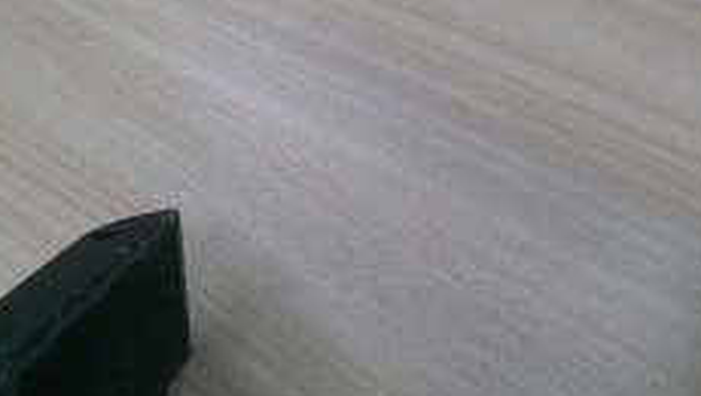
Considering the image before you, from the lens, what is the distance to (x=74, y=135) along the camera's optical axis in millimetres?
124

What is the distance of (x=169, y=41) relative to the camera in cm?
13.3

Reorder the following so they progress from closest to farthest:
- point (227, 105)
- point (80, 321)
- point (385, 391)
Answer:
point (80, 321) → point (385, 391) → point (227, 105)

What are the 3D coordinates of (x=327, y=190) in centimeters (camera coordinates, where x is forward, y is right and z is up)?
(11.4, -0.4, 0.1)

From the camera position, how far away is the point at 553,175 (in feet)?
0.367

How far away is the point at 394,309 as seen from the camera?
0.104m

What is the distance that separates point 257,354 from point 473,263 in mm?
37

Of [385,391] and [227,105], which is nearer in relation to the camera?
[385,391]

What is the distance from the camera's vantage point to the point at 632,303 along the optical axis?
0.329ft

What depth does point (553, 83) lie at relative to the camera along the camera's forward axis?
121mm

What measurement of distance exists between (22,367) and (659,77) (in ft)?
0.366

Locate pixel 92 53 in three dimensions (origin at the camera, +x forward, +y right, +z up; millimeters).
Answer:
(132, -49, 28)

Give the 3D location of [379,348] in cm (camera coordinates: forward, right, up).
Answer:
(10.1, 0.5, -2.3)

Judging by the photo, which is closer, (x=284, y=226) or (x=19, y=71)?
(x=284, y=226)

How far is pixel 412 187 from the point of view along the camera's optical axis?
0.113m

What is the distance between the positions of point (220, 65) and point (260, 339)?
54mm

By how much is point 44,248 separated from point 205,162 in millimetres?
29

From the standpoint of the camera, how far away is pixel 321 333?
103mm

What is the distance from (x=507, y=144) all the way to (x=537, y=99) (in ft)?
0.038

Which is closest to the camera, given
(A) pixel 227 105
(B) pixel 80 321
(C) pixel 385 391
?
(B) pixel 80 321

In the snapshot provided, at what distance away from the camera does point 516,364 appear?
0.321 feet

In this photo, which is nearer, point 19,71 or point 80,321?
point 80,321
